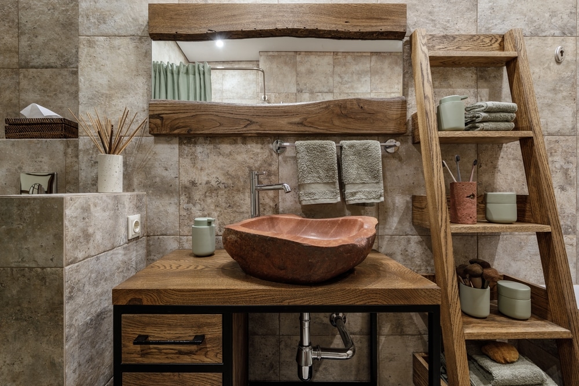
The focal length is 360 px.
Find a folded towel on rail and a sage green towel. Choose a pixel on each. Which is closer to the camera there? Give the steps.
Folded towel on rail: at (317, 172), depth ≈ 123.9 cm
Sage green towel: at (509, 372), depth ≈ 104.1 cm
Depths: 104.1 < 123.9
Answer: sage green towel
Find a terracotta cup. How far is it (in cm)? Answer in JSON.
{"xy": [463, 203], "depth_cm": 116.5}
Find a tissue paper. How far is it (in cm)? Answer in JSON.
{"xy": [38, 112], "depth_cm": 131.6}
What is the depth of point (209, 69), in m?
1.30
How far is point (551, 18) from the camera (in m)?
1.33
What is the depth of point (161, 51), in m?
1.32
